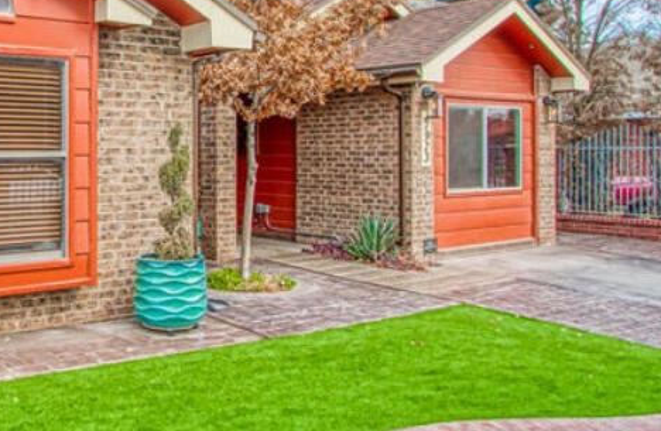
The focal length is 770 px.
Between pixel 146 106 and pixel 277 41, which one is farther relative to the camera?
pixel 277 41

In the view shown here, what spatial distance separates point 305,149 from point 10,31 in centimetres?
813

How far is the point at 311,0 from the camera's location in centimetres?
1484

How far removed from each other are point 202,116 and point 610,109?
1109 cm

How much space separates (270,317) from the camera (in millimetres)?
8149

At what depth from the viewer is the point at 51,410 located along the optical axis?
4.79 metres

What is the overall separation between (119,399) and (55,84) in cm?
312

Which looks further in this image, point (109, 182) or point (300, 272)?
point (300, 272)

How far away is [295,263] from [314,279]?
4.38ft

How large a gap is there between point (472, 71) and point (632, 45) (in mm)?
7936

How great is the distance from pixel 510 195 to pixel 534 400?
9242 mm

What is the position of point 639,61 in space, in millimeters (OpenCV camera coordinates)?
(6915, -3662, 19709)

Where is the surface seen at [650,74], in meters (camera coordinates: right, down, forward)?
(7.11, -3.34, 19.63)

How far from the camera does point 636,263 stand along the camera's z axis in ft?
43.8

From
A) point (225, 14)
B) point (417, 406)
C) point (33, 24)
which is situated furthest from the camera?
point (225, 14)

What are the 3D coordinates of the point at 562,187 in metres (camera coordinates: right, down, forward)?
(4.62, -0.66, 17.50)

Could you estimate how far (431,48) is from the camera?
40.6 feet

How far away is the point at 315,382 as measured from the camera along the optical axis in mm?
5816

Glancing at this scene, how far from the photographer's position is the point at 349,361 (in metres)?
6.48

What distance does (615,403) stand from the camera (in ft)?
18.9

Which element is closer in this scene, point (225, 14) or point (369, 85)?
point (225, 14)

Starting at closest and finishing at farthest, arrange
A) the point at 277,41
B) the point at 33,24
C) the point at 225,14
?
the point at 33,24 → the point at 225,14 → the point at 277,41

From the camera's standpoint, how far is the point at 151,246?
7845 mm
